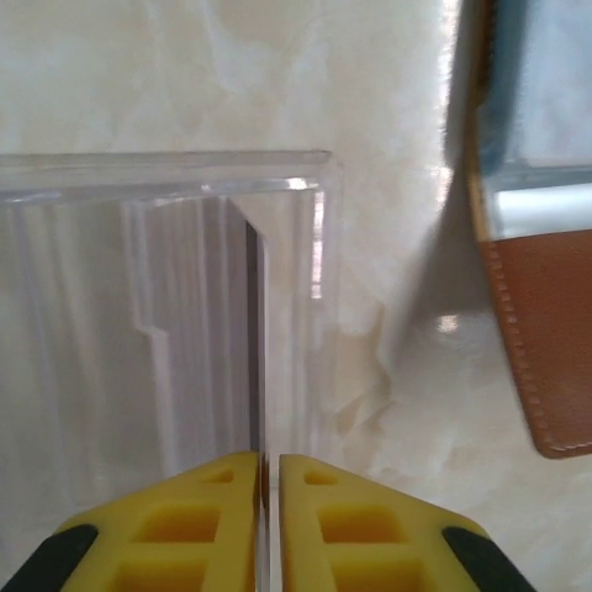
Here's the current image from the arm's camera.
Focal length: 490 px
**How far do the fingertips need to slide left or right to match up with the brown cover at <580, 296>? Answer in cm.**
right by 8.3

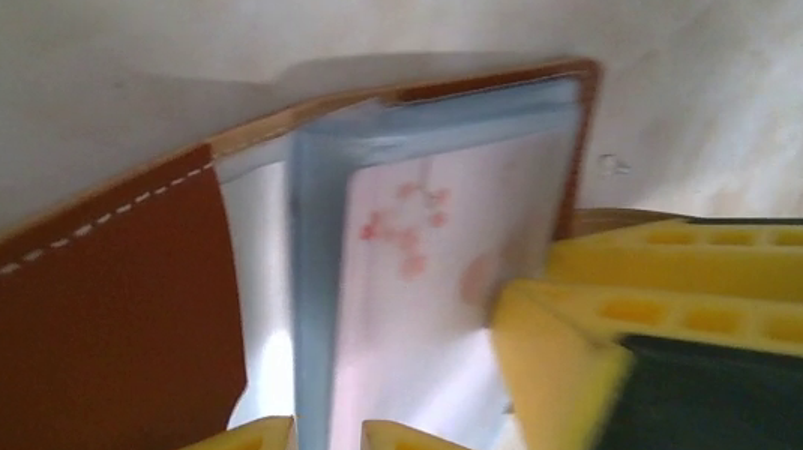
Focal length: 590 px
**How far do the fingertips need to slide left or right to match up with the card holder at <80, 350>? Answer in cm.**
left by 3.3

